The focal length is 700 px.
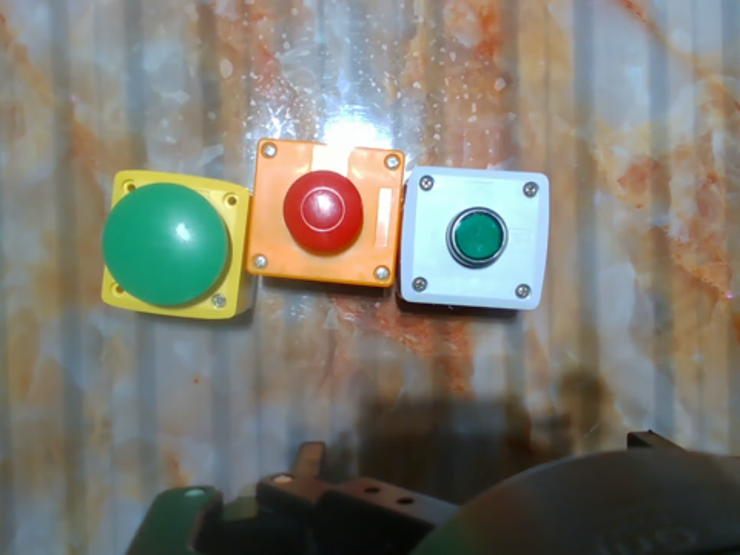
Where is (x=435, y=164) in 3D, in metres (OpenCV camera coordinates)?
(0.040, -0.069, 0.428)

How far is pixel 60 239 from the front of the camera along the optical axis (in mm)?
425

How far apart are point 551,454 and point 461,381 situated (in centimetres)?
7.1

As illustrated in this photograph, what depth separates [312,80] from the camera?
1.398 feet

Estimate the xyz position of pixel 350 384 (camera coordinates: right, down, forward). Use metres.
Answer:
(-0.012, 0.066, 0.429)

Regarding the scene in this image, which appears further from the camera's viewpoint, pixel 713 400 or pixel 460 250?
pixel 713 400

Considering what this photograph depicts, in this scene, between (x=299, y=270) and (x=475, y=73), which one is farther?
(x=475, y=73)

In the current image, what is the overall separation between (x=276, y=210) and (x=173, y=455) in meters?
0.175

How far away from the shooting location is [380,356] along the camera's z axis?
43.0 cm

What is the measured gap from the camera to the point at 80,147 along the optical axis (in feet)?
1.391

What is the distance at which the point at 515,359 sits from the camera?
432 millimetres

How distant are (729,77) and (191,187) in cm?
32.8

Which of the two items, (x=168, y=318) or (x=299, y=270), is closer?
(x=299, y=270)

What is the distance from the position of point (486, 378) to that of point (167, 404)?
0.648 ft

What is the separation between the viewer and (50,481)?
427mm

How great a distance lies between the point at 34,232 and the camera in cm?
42.4

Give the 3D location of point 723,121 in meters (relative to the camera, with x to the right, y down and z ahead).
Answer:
(0.215, -0.095, 0.432)

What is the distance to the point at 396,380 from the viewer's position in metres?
0.430

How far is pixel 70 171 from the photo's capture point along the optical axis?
1.391ft

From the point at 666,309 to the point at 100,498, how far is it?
14.45 inches

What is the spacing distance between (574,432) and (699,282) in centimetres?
11.9
